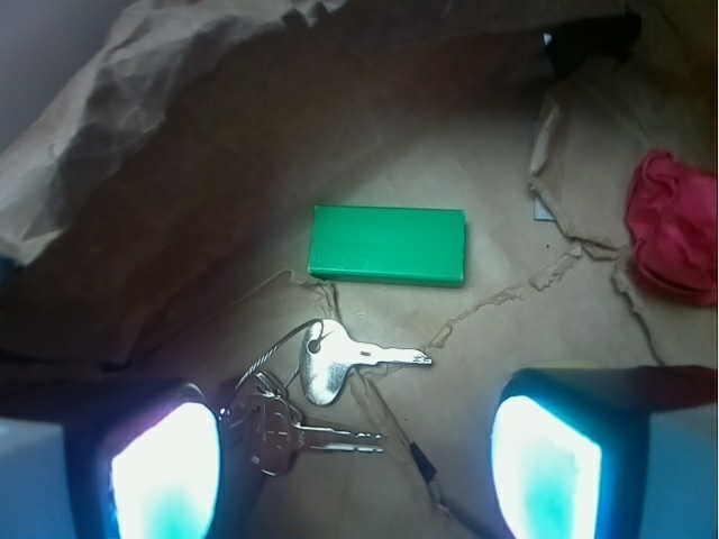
> What's the grasp width for the green rectangular block @ (408, 246) (mm)?
About 29 millimeters
> Compute the real length of the green rectangular block @ (408, 246). In mm, please.
About 60 millimeters
> How far away from the viewer does the green rectangular block @ (408, 246) sit (mm)?
About 144 millimeters
